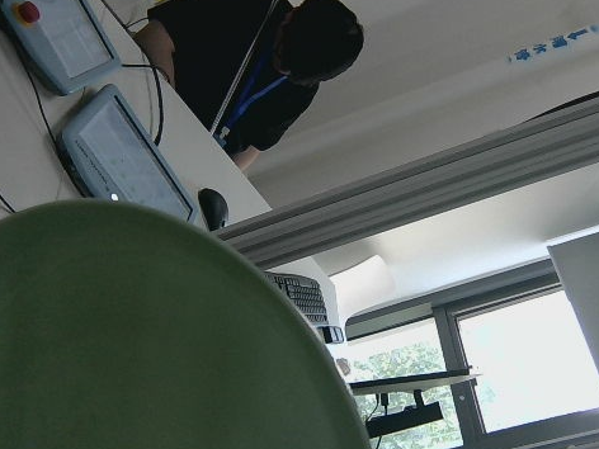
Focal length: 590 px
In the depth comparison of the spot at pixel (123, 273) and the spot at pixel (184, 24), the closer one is the spot at pixel (123, 273).
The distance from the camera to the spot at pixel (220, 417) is 200 mm.
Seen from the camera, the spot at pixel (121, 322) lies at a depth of 208 mm.
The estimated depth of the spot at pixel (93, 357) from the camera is 208 mm.
